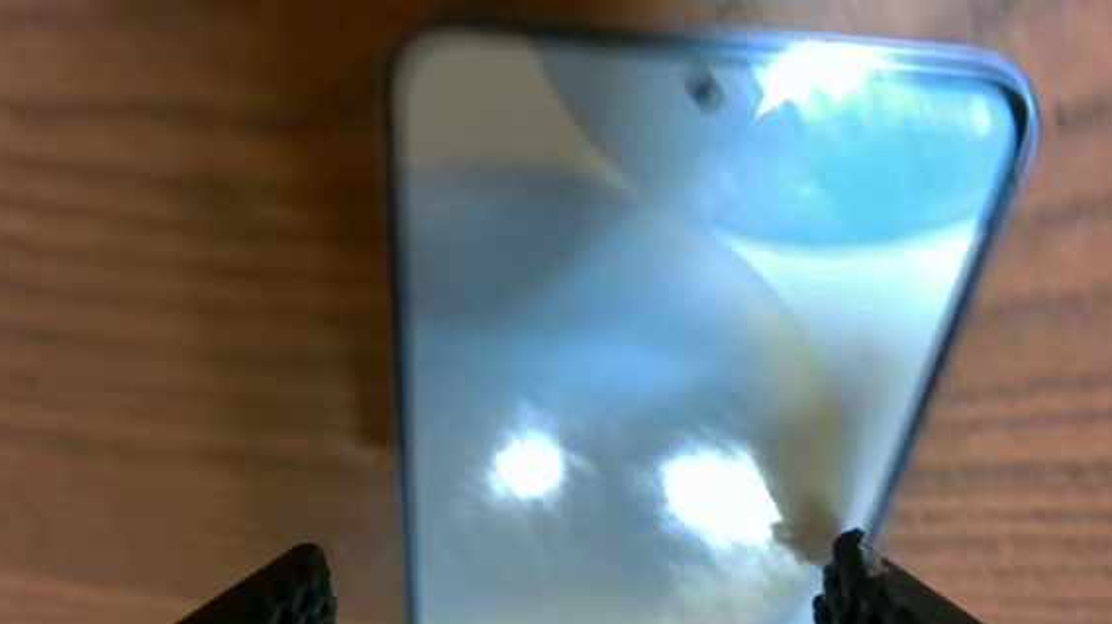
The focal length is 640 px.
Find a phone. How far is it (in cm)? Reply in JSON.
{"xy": [701, 212], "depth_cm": 8.7}
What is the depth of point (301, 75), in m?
0.09
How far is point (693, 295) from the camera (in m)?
0.09
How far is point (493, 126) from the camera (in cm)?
8.5
